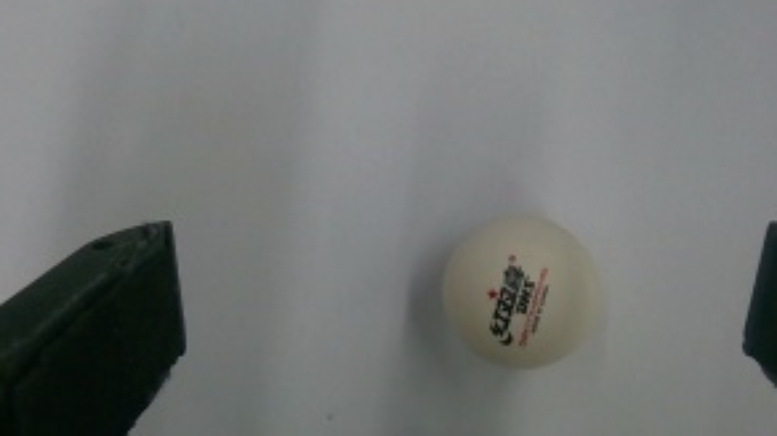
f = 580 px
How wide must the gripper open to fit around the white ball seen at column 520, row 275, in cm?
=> 3.8 cm
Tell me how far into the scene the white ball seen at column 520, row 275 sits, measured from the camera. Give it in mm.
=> 140 mm
